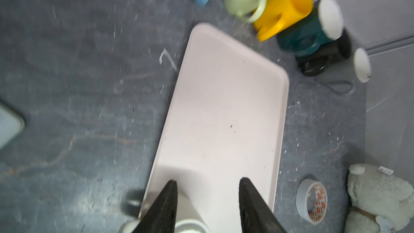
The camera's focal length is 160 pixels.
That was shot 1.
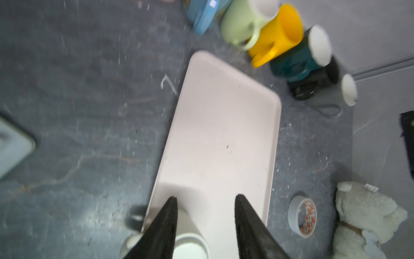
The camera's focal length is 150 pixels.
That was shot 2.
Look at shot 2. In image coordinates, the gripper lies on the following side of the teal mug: left.
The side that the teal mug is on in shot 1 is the right.
